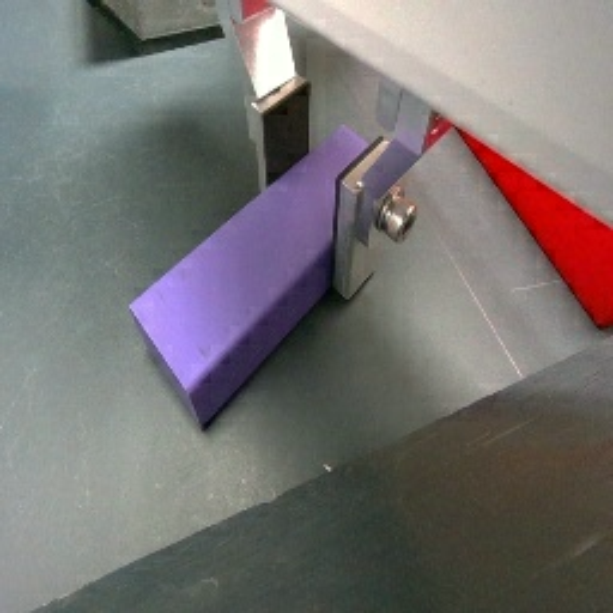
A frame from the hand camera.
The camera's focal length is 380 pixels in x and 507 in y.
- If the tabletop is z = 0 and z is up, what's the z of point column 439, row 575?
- 4.1cm
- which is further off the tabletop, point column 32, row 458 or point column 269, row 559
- point column 269, row 559
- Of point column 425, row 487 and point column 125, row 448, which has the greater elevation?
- point column 425, row 487
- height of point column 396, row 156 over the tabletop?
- 3.9cm
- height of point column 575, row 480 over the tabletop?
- 3.7cm
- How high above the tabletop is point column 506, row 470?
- 2.9cm
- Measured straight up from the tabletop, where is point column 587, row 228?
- 1.9cm
